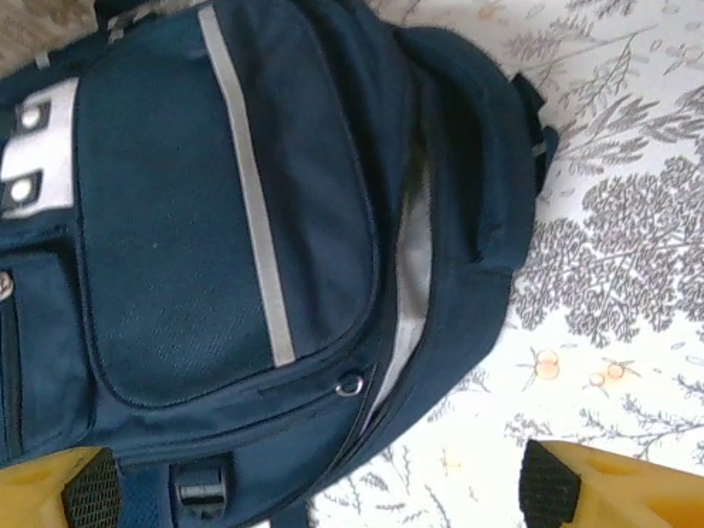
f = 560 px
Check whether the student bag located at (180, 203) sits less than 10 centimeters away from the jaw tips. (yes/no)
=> no
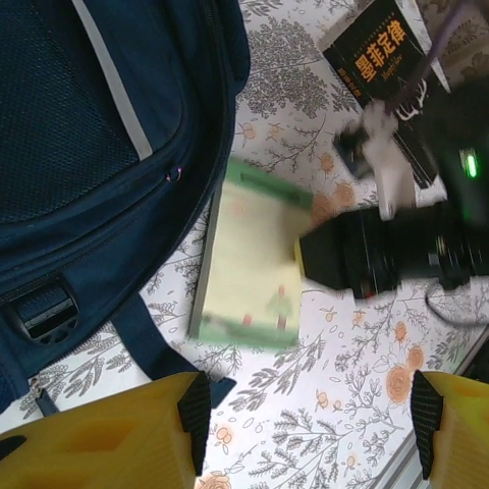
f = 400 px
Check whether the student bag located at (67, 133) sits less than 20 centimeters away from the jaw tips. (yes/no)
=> yes
